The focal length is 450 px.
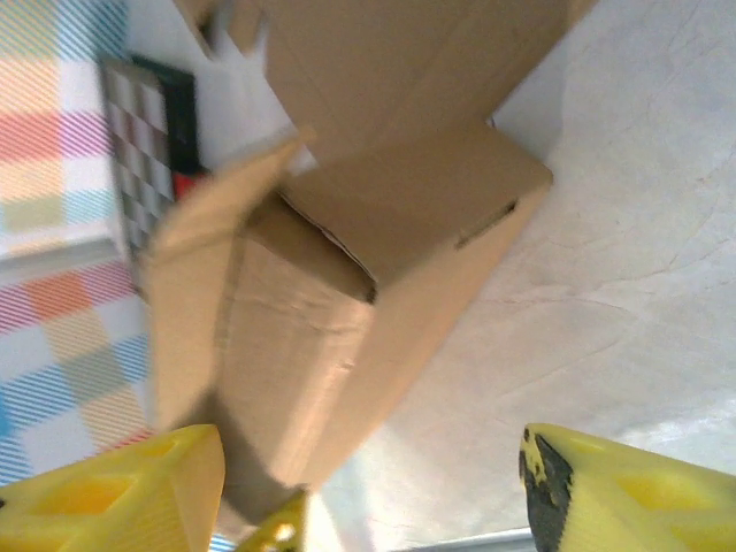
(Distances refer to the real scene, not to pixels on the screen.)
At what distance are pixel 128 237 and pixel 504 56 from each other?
61.8 centimetres

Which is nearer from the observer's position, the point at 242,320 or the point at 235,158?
the point at 242,320

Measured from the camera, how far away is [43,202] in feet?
2.478

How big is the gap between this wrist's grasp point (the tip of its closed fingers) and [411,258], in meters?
0.070

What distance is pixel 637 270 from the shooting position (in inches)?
9.05

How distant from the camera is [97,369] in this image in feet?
2.665

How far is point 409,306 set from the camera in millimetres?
176

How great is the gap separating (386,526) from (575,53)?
0.456m

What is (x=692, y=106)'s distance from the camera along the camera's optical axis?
19.5cm

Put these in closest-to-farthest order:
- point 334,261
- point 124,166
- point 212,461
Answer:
point 212,461
point 334,261
point 124,166

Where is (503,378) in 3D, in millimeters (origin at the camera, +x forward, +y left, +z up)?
(311, -97, -70)

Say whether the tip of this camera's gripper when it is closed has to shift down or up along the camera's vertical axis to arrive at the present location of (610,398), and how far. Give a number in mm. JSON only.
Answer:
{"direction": "down", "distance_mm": 35}

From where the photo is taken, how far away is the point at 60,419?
748 mm

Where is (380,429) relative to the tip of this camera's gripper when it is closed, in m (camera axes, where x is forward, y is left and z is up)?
(0.339, -0.015, -0.110)

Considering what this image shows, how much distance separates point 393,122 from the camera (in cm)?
30.8

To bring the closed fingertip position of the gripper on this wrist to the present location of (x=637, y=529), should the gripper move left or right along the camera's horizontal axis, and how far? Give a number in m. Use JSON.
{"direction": "right", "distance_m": 0.033}

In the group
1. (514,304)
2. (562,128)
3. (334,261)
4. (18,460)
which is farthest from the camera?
(18,460)

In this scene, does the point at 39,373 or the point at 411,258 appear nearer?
the point at 411,258

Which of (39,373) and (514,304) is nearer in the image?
(514,304)

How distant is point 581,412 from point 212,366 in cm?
22.1

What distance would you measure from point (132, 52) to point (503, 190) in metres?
0.581

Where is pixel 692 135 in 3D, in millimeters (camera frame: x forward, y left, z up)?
(198, -146, 63)

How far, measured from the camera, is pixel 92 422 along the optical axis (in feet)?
2.518

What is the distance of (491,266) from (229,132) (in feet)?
1.070

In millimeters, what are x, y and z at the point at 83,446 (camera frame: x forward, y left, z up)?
(743, 464, -281)

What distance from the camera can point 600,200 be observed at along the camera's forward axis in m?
0.233

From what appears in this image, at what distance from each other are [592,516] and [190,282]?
0.393 ft
